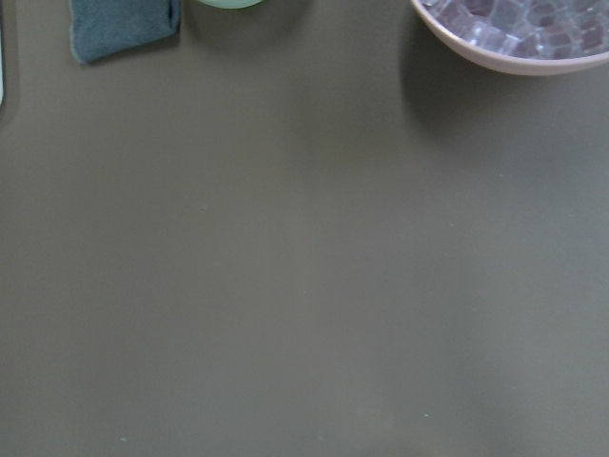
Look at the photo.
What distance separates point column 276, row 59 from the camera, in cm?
40.5 centimeters
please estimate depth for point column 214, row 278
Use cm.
41.9 centimeters
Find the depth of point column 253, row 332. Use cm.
40.6 centimeters
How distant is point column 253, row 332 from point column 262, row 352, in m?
0.020 meters
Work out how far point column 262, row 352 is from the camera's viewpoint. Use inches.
15.9 inches
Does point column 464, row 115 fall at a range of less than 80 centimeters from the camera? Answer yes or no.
yes
